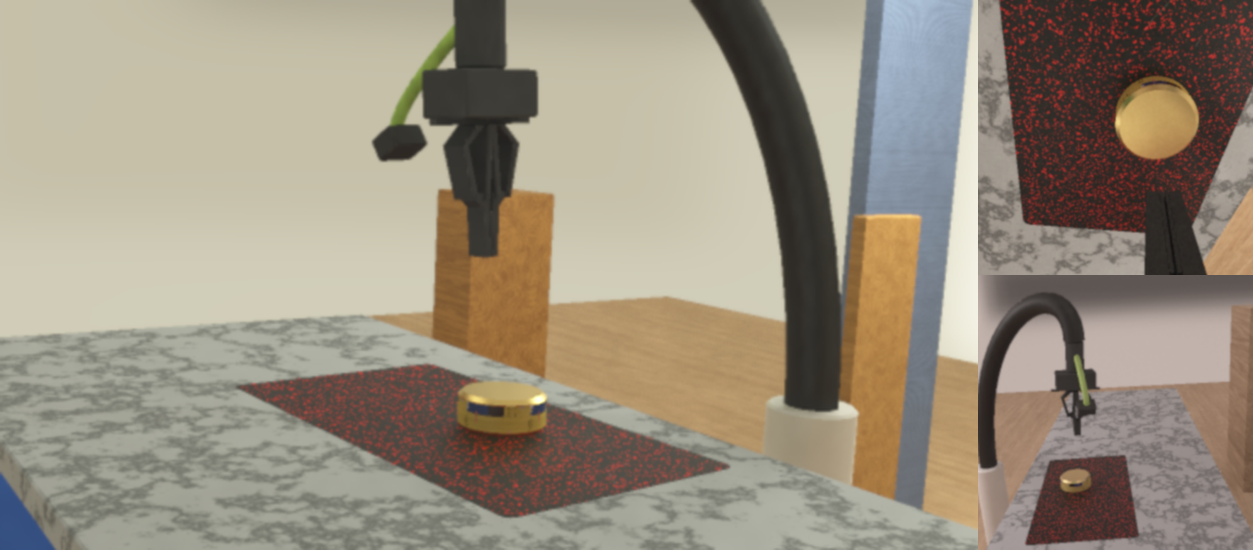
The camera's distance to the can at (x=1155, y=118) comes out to 23.8 cm.
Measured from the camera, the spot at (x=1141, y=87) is 23.0 cm away.
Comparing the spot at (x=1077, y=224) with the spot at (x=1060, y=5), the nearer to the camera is the spot at (x=1060, y=5).
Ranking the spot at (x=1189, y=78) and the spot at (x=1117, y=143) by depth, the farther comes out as the spot at (x=1117, y=143).
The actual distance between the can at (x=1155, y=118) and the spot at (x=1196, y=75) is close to 6.5 cm.
